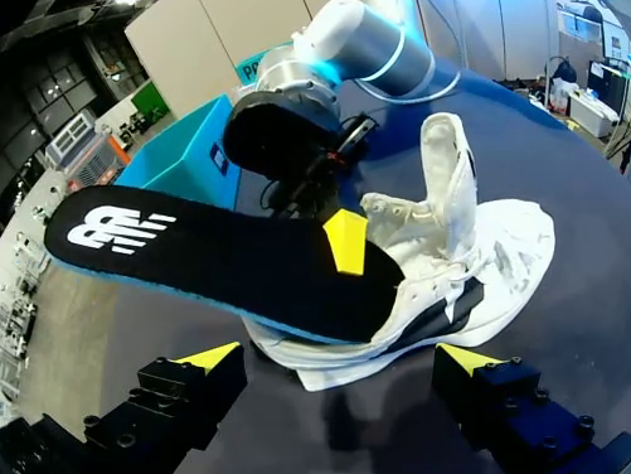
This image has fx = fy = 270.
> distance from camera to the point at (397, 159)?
15.1 in.
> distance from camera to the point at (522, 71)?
62.7 in.
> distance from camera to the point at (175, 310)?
14.0 in.
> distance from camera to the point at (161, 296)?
15.4 in.
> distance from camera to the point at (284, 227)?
6.2 in.
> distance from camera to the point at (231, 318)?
12.2 in.
